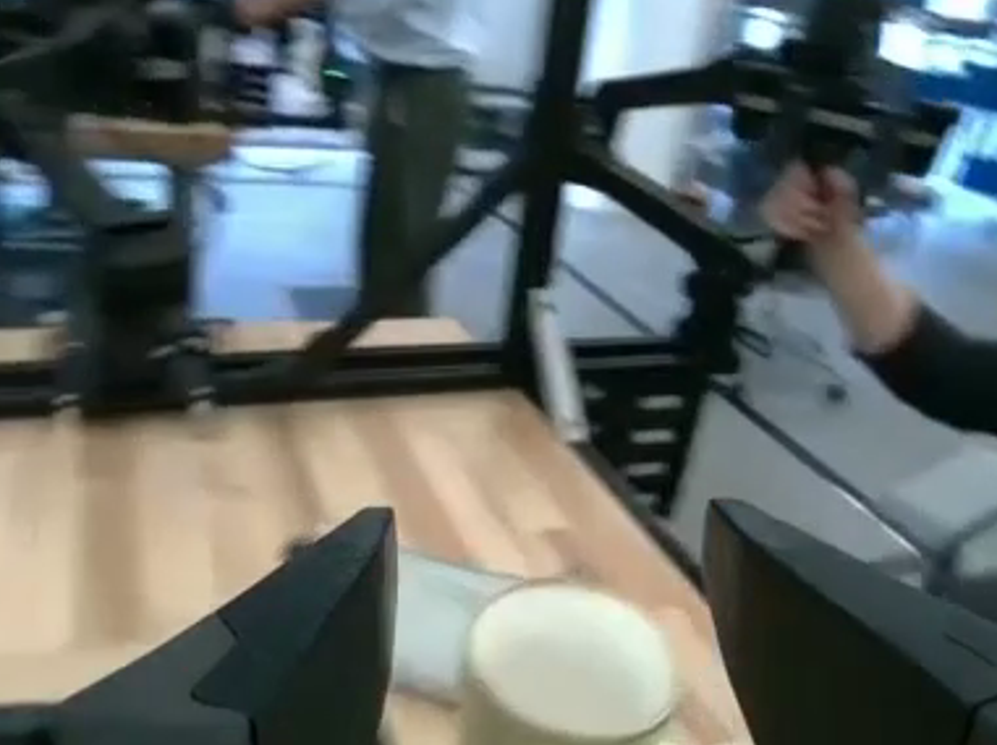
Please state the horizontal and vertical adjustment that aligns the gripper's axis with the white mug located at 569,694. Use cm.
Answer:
It's 3.0 centimetres right and 17.9 centimetres down.
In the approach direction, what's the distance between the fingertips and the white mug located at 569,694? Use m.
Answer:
0.188 metres more.
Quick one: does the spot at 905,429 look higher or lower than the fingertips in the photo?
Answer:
In the photo, the spot at 905,429 appears higher than the fingertips.
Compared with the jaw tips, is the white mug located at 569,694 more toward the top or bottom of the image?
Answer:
The white mug located at 569,694 is closer to the bottom edge than the jaw tips.
